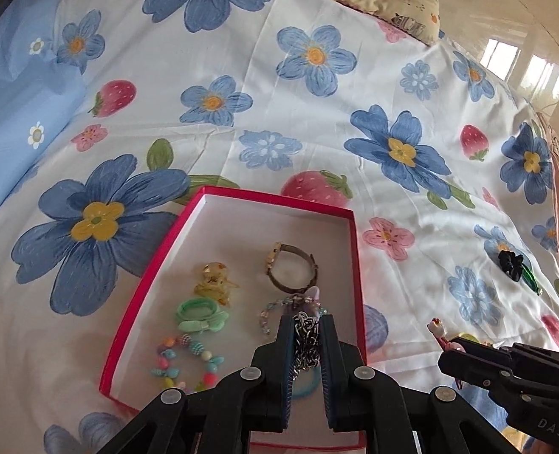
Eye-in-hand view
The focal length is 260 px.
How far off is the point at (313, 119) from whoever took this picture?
530 mm.

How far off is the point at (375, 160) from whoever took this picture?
511 mm.

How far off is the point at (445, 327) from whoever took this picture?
250 mm.

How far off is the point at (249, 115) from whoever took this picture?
492 mm.

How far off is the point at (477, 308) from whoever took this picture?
281 mm.

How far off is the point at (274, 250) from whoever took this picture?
284 mm.

